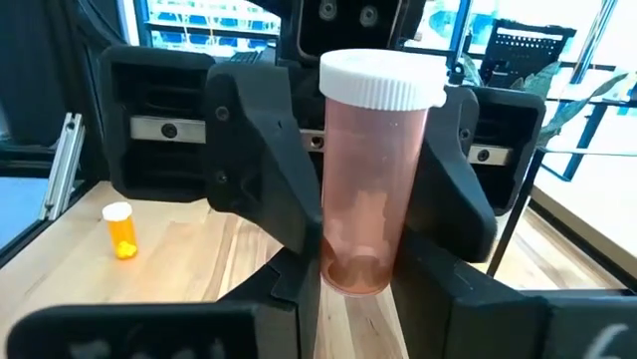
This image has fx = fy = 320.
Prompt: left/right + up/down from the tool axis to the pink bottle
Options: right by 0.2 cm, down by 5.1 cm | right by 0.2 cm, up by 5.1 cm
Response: right by 0.2 cm, up by 5.1 cm

